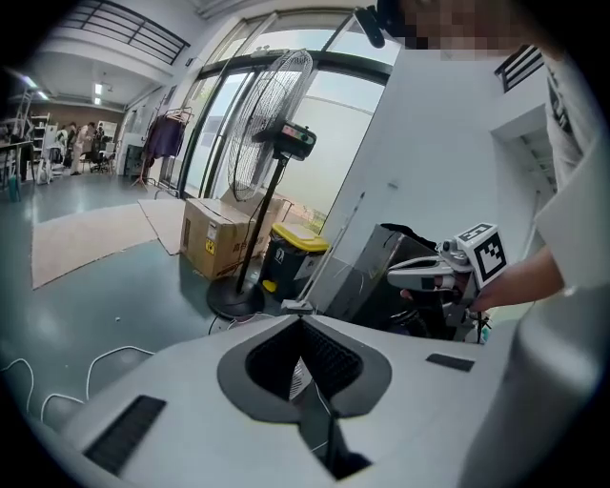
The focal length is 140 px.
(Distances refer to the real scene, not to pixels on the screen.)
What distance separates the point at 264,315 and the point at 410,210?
4.116 ft

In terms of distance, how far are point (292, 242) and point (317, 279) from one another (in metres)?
0.289

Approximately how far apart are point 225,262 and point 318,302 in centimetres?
78.7

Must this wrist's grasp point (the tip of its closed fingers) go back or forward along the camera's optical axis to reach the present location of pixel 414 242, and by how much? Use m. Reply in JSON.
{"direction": "forward", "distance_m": 0.300}

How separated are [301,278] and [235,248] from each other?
1.797 feet

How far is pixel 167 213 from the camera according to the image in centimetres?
145.4

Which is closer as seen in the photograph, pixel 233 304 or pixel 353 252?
pixel 233 304

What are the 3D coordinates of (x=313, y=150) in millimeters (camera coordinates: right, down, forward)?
(129, -1029, 1364)

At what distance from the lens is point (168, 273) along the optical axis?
2.665 ft

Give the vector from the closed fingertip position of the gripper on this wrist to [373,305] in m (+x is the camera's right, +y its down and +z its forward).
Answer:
(0.268, 0.171, 0.388)

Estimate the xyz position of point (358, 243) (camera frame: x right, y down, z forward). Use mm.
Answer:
(482, -28, 1154)

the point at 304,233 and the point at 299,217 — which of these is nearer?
the point at 304,233

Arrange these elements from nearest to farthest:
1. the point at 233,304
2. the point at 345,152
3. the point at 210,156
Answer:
the point at 233,304 → the point at 345,152 → the point at 210,156

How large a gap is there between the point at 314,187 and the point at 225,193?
875mm

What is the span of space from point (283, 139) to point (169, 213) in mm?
1843

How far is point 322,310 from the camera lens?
3.660 ft

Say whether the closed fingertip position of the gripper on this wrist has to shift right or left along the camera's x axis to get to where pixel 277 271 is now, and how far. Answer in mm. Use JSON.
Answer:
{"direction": "left", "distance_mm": 182}

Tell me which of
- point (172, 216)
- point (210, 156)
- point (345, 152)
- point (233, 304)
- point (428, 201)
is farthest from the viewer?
point (210, 156)

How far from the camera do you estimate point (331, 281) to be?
3.474 feet

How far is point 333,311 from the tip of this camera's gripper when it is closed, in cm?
89.3

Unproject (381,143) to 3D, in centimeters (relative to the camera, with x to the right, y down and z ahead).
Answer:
(64.8, -83.2, 92.6)

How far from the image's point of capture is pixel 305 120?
1311 millimetres

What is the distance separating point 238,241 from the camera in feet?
3.392

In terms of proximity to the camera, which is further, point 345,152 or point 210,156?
point 210,156

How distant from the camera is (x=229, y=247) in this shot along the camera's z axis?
962 mm

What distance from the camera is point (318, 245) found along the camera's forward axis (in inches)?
39.03

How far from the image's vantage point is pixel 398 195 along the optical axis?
986mm
